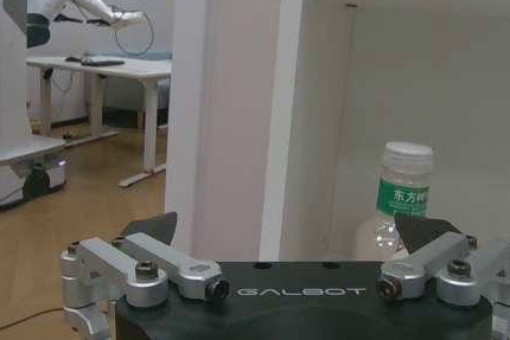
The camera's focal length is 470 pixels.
Operator: If you measured the white cap at (407,158) with a tape, what would you get along its longest side? Measure in millimeters. Leave out the unit.
Robot: 41
Operator: Please work out how wide the white cap at (407,158) is. Measure in millimeters. Leave out the unit.
Robot: 24
